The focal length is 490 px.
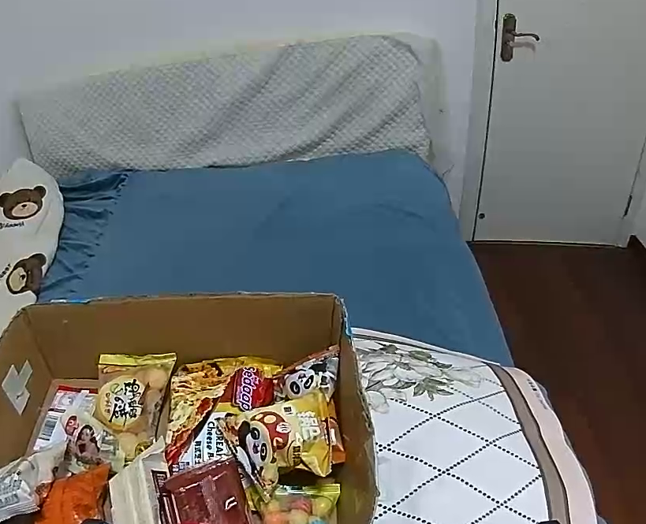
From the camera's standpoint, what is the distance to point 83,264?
1.356 meters

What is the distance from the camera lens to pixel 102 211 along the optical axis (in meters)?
1.601

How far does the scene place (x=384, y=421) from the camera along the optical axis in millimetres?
476

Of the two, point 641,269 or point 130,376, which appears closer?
point 130,376

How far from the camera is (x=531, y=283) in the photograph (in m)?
2.001

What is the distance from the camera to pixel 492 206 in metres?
2.226

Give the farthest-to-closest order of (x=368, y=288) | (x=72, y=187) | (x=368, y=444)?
1. (x=72, y=187)
2. (x=368, y=288)
3. (x=368, y=444)

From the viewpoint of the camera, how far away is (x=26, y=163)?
1573mm

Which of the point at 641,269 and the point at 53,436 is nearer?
the point at 53,436

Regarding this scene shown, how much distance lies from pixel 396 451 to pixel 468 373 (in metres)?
0.176

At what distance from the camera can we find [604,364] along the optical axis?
1.599 meters

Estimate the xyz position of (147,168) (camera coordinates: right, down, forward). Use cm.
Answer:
(-70.4, -41.2, 189.1)

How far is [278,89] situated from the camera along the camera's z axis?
180.6cm

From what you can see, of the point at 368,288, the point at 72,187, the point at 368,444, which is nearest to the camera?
the point at 368,444

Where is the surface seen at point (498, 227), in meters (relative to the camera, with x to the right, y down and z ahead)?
(0.847, -0.200, 2.284)

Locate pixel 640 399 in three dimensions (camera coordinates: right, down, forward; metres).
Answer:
(1.165, 0.426, 1.457)

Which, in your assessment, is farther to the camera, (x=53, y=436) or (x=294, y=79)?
(x=294, y=79)

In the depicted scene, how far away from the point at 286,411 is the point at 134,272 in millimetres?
1052

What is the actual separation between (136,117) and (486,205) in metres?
1.572

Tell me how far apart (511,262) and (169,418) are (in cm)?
198.2

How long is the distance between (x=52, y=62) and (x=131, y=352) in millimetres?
1749

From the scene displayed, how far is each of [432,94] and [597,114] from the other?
2.585ft

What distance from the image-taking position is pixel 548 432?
1.588 feet
